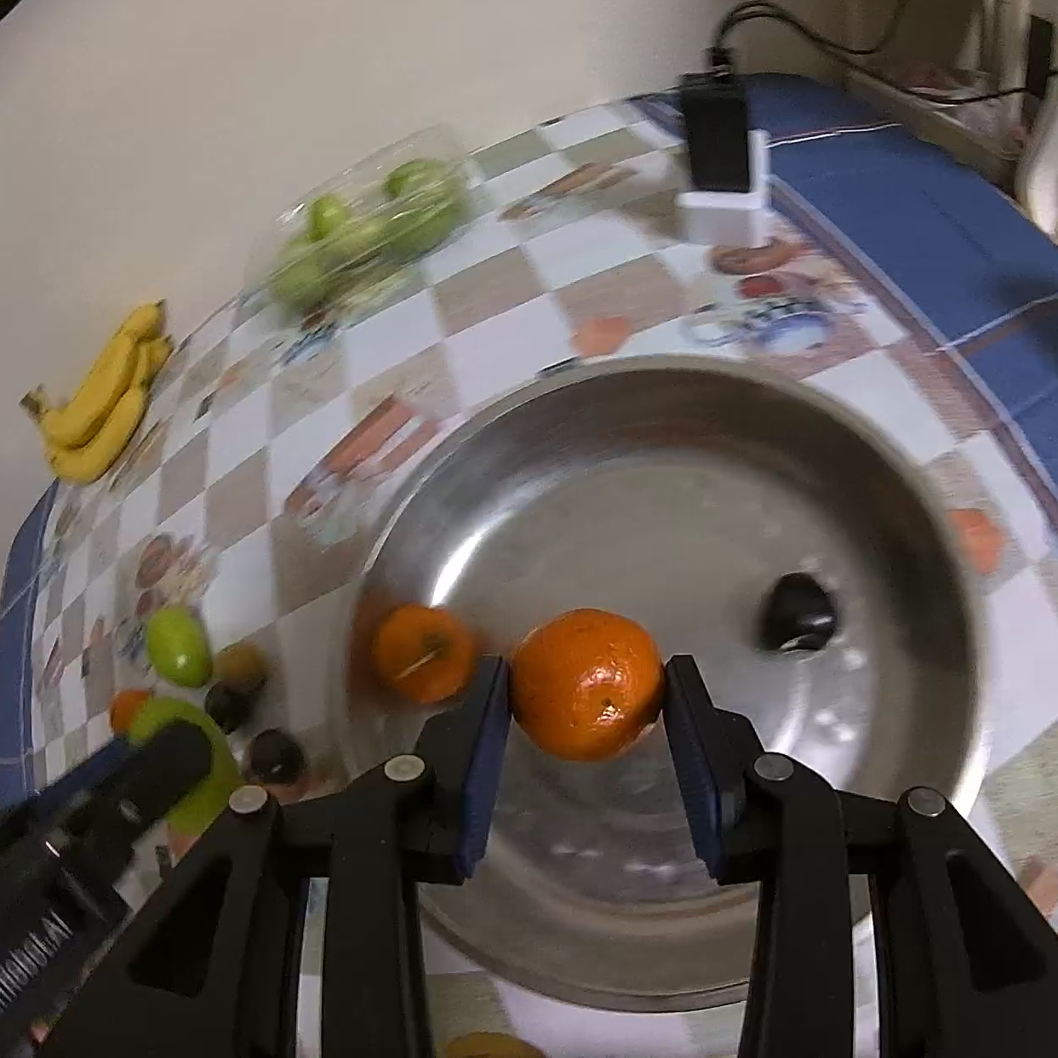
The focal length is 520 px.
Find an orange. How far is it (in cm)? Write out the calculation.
Location: (586, 675)
Endpoints: (587, 609), (587, 760)
Span in the image = 760 − 609 = 151 px
Physical span ≈ 3.4 cm
Distance = focal length × physical span / span in the image = 520 × 3.4 / 151 = 11.7 cm
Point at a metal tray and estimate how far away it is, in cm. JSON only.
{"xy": [657, 491], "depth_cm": 20.7}
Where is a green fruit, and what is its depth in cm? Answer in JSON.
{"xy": [174, 637], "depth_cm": 21.4}
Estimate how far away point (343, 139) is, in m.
0.324
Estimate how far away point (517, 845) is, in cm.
16.8
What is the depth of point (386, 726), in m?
0.181
